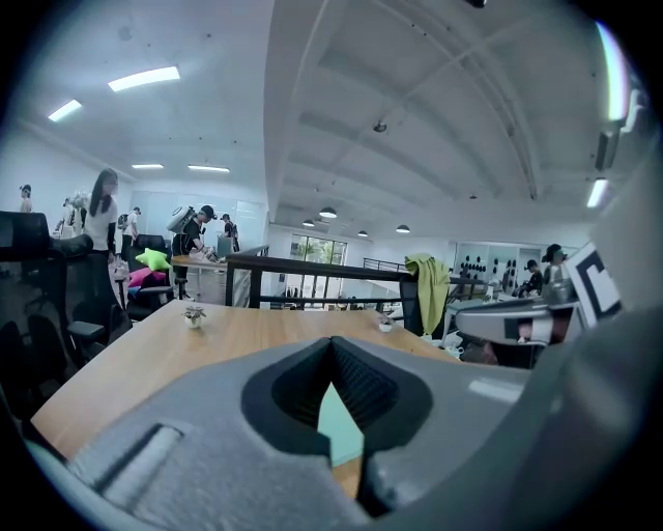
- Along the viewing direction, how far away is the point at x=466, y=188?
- I'd estimate 367.8 cm.
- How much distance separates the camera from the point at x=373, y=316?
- The depth is 88.5 cm.
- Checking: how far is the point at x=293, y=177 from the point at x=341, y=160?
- Close to 195.6 cm.
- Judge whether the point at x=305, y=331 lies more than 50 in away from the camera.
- Nope.
